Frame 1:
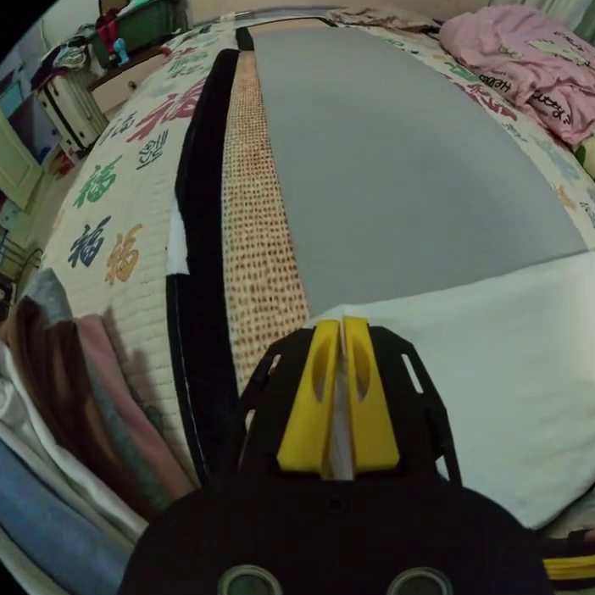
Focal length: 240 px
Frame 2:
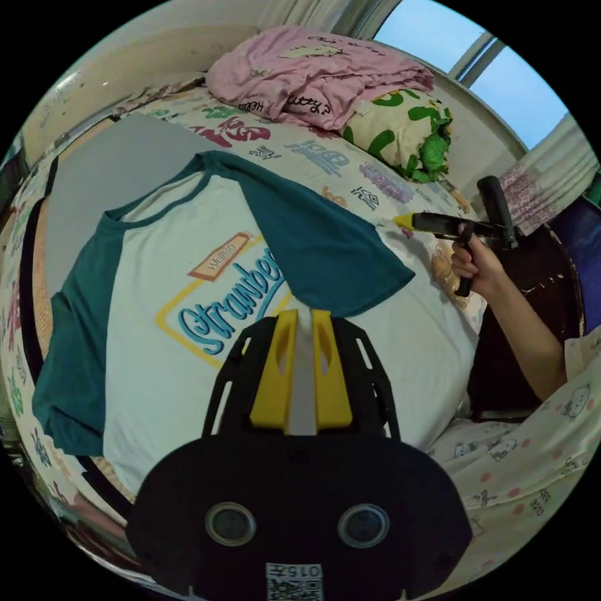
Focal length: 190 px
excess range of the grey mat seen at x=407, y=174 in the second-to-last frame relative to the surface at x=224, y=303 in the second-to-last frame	4.4 cm
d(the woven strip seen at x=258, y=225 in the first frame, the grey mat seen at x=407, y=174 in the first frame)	23.6 cm
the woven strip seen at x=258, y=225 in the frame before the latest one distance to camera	30.6 cm
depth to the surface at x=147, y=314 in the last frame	23.4 cm
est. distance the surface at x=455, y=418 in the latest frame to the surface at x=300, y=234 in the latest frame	55.5 cm
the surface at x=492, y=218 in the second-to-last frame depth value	28.0 cm
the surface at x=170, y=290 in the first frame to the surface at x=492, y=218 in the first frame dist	47.3 cm
